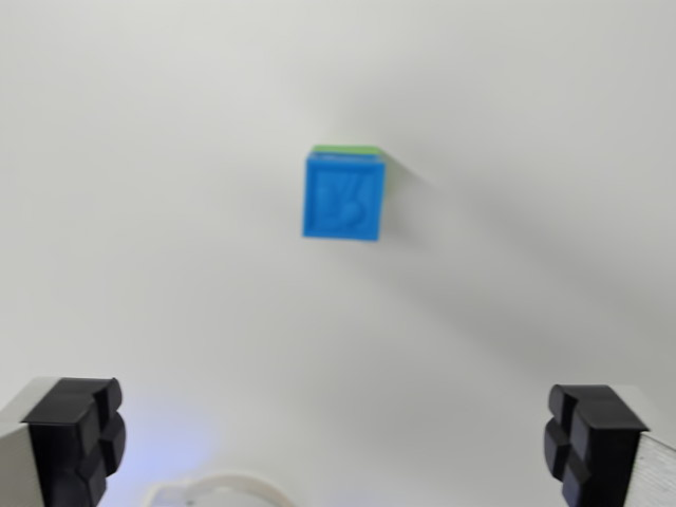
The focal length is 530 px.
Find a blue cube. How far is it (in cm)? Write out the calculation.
Pixel: (345, 174)
Opposite edges: (306, 190), (382, 194)
Apparent span = sqrt((382 - 306)^2 + (194 - 190)^2) = 76 px
Physical span: about 5.1 cm
Depth = focal length * physical span / apparent span = 530 * 5.1 / 76 = 35.6 cm
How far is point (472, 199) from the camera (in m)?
0.465
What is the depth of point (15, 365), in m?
0.511
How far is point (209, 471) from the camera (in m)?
0.544
